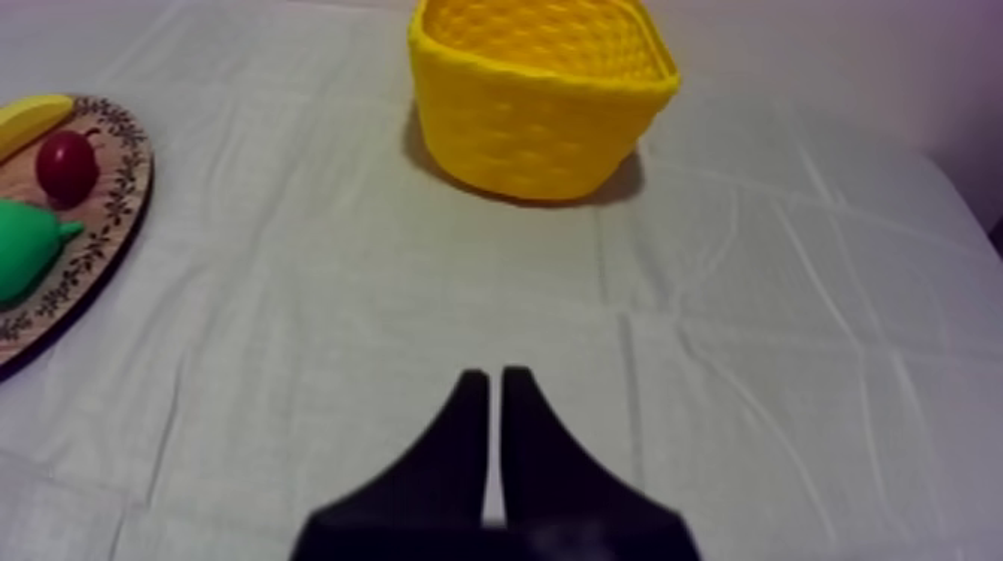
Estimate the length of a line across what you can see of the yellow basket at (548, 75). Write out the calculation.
Physical size: about 15.9 cm
Edges: (417, 99), (669, 99)
Size in the image = 669 - 417 = 252 px
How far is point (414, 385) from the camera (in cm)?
28.8
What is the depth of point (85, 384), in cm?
24.0
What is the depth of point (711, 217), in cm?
43.2
